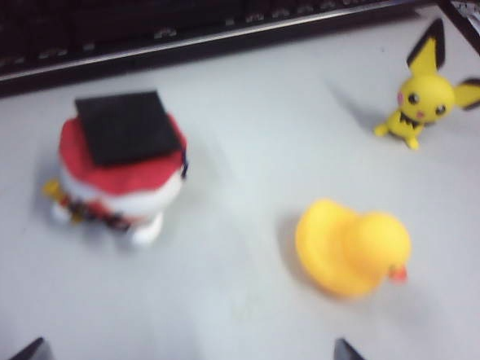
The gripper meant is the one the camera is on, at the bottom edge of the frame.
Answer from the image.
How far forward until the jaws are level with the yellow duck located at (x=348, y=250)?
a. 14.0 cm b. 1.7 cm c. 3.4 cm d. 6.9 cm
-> d
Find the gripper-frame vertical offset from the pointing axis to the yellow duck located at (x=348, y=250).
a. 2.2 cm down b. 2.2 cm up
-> a
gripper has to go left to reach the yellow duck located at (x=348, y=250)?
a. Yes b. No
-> b
